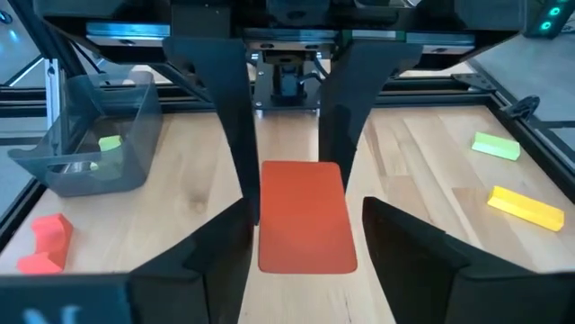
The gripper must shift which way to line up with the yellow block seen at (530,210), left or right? right
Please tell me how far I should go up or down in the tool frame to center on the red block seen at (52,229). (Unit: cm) down 13.1cm
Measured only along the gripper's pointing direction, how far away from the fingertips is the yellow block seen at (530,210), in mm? 216mm
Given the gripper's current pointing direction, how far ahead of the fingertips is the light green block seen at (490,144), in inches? 12.8in
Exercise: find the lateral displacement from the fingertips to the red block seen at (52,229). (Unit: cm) left 27.6cm
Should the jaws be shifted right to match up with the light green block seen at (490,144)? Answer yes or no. yes
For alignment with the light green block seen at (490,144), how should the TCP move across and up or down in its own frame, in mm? right 298mm and down 74mm
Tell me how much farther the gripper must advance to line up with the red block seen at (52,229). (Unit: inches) 7.3in
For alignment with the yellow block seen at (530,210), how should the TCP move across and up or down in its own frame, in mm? right 288mm and down 124mm
